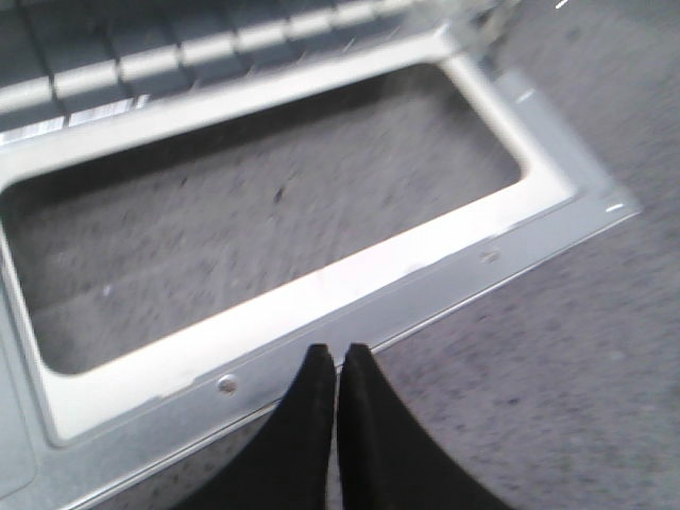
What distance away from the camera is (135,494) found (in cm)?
19.6

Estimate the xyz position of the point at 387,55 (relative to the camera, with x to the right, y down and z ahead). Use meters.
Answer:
(0.026, -0.098, 0.288)

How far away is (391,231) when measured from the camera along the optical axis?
10.44 inches

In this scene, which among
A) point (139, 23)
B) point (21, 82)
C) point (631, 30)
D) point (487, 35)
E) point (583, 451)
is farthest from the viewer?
point (631, 30)

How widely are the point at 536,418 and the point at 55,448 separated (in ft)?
0.603

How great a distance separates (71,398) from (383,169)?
18.4cm

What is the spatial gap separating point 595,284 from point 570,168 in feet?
0.197

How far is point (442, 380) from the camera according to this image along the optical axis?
23.1 cm

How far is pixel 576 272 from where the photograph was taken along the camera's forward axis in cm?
27.0

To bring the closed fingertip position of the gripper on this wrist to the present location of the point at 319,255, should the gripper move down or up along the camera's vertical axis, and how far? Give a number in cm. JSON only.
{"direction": "up", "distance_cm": 2.3}

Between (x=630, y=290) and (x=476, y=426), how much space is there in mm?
113

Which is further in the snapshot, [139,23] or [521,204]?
[139,23]

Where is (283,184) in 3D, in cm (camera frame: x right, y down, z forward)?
(-3.0, -2.6, 27.7)

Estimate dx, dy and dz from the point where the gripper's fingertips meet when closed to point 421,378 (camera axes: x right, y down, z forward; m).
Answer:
(0.036, 0.030, 0.114)

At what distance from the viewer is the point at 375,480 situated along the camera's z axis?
66mm

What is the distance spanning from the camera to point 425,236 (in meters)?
0.231

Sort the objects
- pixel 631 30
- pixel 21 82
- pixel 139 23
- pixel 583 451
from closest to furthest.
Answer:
pixel 583 451
pixel 21 82
pixel 139 23
pixel 631 30

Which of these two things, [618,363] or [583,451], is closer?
[583,451]

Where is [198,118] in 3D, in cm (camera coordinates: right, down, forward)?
(-6.7, -5.5, 24.9)

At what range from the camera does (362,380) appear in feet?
0.308

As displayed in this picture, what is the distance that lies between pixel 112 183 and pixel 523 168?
0.678ft

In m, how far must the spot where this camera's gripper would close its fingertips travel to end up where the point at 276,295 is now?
0.094

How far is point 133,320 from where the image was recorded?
22.7cm

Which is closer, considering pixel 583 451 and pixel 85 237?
pixel 583 451

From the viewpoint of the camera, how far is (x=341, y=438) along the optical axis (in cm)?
9.8

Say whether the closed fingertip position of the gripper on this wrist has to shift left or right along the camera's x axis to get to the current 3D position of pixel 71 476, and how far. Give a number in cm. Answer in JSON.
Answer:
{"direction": "left", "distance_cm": 8.3}

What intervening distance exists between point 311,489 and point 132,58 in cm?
24.8
